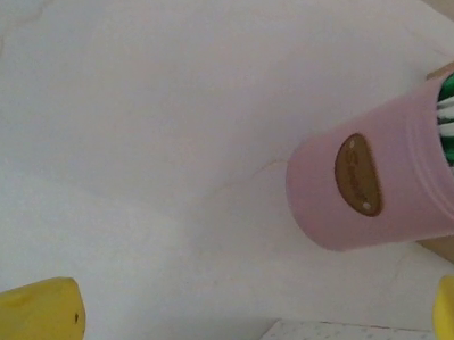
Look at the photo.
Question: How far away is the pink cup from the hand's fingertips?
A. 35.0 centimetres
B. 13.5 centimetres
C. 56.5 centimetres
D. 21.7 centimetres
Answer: D.

